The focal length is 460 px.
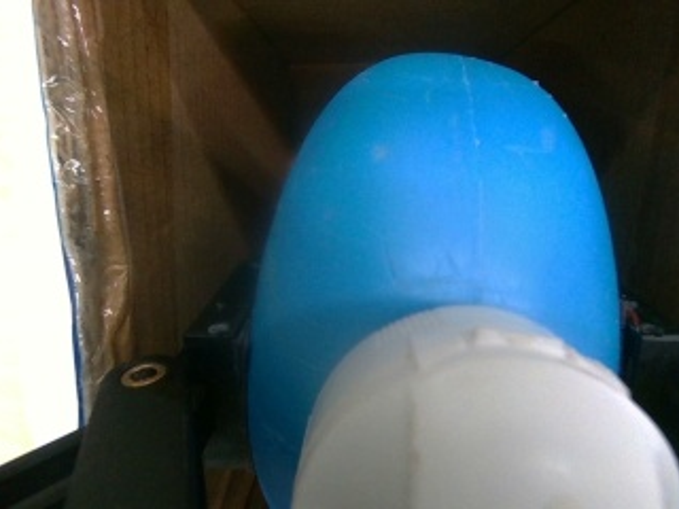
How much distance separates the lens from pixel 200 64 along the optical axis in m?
0.104

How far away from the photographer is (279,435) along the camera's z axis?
7.8 centimetres

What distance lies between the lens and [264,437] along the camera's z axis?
0.080m

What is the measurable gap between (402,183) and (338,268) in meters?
0.017

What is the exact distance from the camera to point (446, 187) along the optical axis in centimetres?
7.1

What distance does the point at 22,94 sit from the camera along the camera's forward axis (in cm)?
23.6

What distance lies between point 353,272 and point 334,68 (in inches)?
6.40

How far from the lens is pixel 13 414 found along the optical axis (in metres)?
0.274

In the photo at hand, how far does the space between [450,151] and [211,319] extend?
0.050 m

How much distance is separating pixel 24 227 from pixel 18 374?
8.5 cm

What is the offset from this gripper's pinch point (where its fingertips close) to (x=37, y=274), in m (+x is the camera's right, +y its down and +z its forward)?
(-0.177, 0.003, 0.141)

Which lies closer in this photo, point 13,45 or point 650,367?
point 650,367

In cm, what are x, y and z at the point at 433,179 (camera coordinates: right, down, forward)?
(1.5, -1.2, 7.2)

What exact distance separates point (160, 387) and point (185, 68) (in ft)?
0.211

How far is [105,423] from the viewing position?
63 millimetres

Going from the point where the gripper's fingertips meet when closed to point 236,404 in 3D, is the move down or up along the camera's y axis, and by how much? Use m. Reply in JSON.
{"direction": "down", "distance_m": 0.018}

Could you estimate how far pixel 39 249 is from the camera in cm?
25.1

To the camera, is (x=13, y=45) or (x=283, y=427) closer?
(x=283, y=427)

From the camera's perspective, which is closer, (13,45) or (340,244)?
(340,244)

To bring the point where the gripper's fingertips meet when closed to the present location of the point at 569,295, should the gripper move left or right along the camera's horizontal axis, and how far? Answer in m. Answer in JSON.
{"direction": "right", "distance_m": 0.021}

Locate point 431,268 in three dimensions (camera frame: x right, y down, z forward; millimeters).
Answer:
(14, 2, 70)

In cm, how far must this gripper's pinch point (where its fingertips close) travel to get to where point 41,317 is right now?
23.0

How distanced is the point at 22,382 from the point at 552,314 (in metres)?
0.296

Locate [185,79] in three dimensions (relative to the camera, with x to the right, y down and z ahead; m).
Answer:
(-0.032, -0.036, 0.097)

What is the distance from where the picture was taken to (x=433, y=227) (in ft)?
0.232
